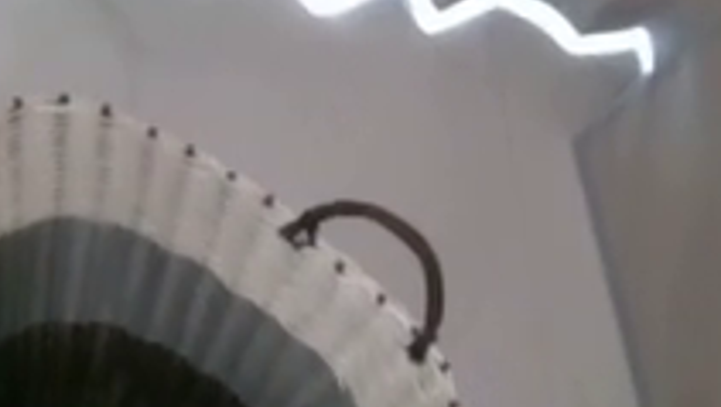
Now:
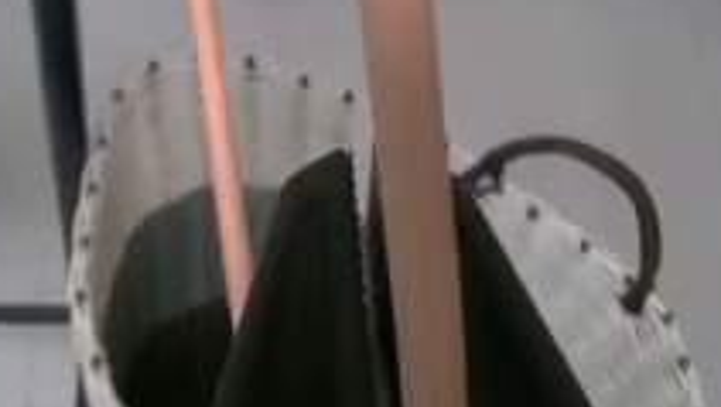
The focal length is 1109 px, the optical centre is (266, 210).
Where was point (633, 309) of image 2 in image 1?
[417, 358]
